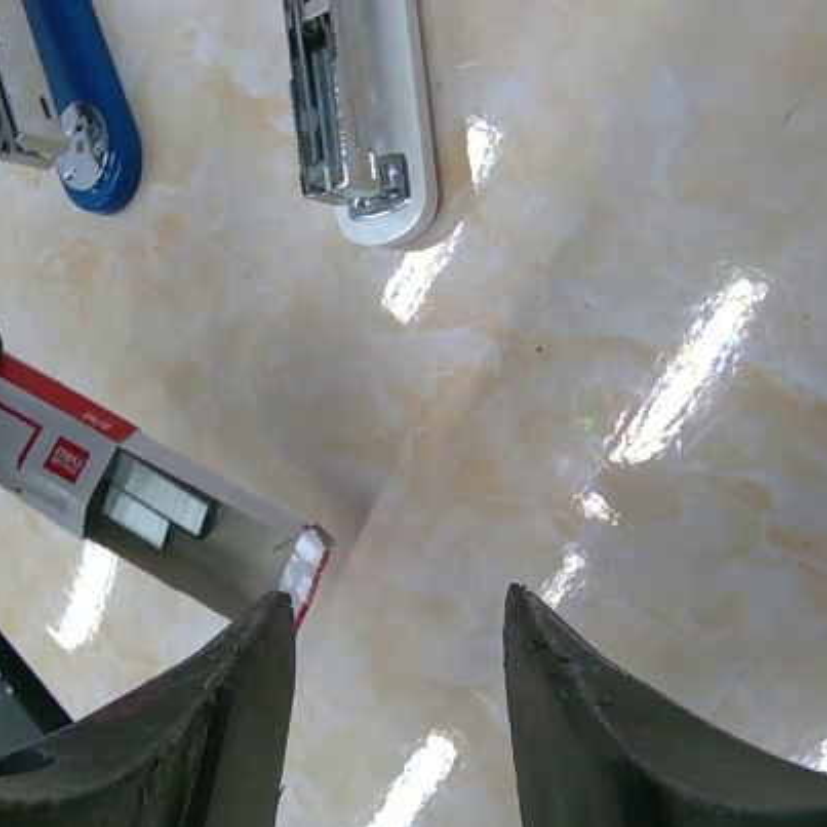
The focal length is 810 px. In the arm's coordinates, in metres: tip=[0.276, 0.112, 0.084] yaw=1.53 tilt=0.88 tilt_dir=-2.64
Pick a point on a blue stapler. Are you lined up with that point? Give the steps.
Blue stapler: at (48, 81)
Spot straight below the gripper: (551, 541)
Gap right in the picture ≈ -0.178 m
Gap up in the picture ≈ 0.140 m
Picture right, in the arm's axes = (cos(yaw), sin(yaw)) = (cos(1.53), sin(1.53)) = (0.041, 0.999)
Picture up, in the arm's axes = (-sin(yaw), cos(yaw)) = (-0.999, 0.041)
Move = gap right × picture right + gap up × picture up = -0.178 × (0.041, 0.999) + 0.140 × (-0.999, 0.041) = (-0.147, -0.172) m
Target = tip + move = (0.276, 0.112) + (-0.147, -0.172) = (0.129, -0.060) m
Length of the move = √((-0.147)² + (-0.172)²) = 0.226 m
Lined up (within 0.02 m)? 0.226 ≥ 0.02, so no
